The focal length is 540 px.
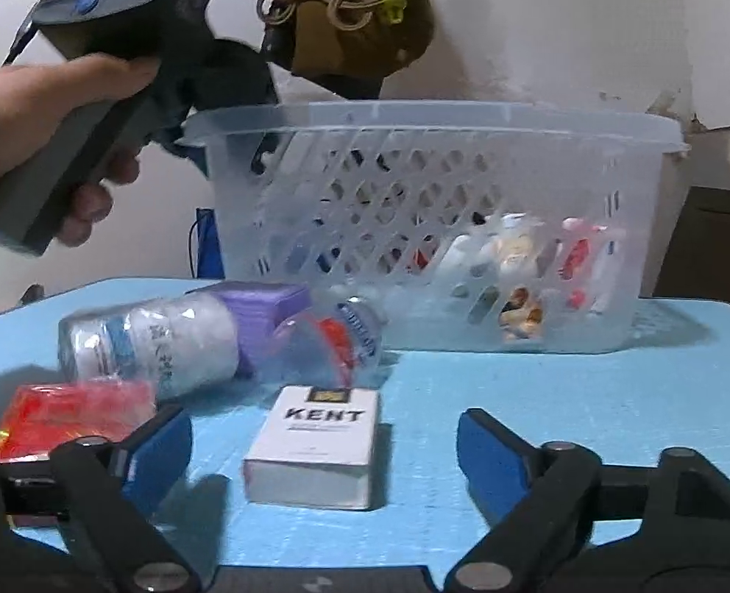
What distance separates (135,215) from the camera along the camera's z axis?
3.239ft

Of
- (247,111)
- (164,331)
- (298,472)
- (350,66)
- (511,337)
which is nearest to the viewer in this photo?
(298,472)

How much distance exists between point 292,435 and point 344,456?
0.020 meters

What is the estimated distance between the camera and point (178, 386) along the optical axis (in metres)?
0.191

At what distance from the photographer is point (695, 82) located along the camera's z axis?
111.4 centimetres

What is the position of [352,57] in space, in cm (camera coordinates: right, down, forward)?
(-1.6, -36.9, 79.2)

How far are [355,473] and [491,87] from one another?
42.05 inches

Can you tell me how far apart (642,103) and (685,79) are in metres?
0.168

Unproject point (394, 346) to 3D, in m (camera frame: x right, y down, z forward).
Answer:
(0.016, 0.026, 0.293)

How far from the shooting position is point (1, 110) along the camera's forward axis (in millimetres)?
155

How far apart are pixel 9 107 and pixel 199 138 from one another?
0.122m

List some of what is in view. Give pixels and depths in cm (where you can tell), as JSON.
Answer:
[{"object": "purple box", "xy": [268, 310], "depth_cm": 23.8}, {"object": "white KENT cigarette box", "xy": [318, 447], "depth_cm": 15.4}, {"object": "clear plastic bottle", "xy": [157, 343]}, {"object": "red packet", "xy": [66, 415]}]

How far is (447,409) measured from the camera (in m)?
0.220

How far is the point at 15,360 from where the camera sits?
25.9 cm

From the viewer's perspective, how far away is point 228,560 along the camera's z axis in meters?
0.124

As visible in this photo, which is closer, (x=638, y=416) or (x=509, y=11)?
(x=638, y=416)

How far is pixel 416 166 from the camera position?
261 mm

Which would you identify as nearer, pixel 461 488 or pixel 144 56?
pixel 461 488
